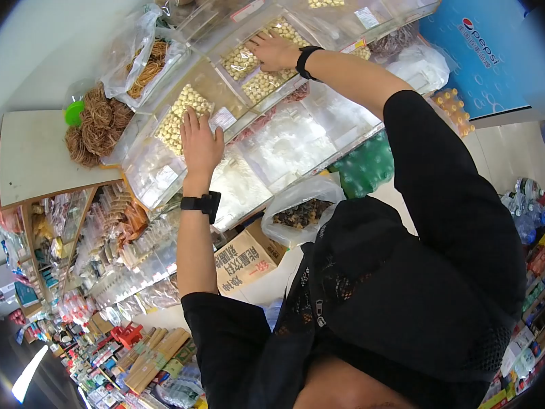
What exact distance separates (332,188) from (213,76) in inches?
20.31

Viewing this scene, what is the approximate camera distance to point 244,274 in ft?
2.650

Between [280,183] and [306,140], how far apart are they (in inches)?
7.16

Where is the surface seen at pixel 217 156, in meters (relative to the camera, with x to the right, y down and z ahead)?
(-0.108, -0.095, 0.395)

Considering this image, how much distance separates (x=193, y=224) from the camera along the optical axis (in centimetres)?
34.9

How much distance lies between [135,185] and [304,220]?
24.73 inches

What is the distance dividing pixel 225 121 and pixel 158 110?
22.3 cm

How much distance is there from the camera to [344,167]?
82.7cm

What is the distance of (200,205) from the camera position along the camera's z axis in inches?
14.16

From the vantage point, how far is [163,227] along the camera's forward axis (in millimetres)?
816

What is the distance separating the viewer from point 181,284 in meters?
0.331

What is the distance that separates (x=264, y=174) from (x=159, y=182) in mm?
399

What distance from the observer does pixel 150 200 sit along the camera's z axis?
1.950 feet

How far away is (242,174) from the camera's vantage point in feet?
2.706

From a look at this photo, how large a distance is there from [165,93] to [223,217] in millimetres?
534

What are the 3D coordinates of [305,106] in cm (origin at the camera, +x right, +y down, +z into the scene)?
(11.5, -33.8, 66.7)

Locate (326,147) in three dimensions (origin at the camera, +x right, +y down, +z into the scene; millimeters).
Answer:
(195, -207, 722)

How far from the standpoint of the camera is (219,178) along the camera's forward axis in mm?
803
